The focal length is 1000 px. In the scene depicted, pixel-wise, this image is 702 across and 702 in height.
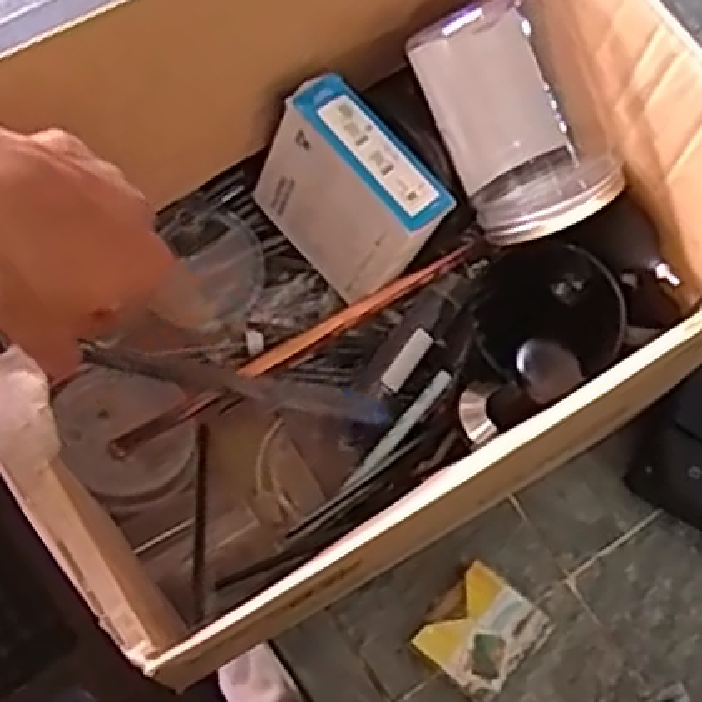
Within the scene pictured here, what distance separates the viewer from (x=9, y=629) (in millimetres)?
1572

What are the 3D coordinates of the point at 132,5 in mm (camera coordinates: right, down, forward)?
(-110, -173, 519)

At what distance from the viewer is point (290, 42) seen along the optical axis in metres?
0.603

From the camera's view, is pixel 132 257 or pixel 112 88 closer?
pixel 132 257

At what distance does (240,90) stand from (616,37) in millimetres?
218

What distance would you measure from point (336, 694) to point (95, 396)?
255 millimetres

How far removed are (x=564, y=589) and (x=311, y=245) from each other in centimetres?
29.2

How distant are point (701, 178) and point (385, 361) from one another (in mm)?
222

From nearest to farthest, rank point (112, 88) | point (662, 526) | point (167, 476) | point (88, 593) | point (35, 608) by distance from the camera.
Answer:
1. point (88, 593)
2. point (112, 88)
3. point (167, 476)
4. point (662, 526)
5. point (35, 608)

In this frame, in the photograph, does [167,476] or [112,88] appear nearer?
[112,88]

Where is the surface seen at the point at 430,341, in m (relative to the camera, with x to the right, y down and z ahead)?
(0.053, -0.005, 0.675)

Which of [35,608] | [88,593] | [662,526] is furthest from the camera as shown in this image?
[35,608]

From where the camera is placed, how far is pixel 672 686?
660 mm

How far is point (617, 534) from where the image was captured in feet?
2.302

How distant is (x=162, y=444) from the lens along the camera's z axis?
64.5cm

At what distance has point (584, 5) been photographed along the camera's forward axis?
0.596 m

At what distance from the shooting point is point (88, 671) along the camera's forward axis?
155.0 centimetres

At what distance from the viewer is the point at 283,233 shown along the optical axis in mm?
696

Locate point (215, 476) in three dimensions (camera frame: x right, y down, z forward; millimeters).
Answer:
(-86, 80, 629)

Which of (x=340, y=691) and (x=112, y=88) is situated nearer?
(x=112, y=88)

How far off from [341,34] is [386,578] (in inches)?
13.84

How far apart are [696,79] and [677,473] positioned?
0.860 feet

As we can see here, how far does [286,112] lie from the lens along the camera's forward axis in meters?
0.616
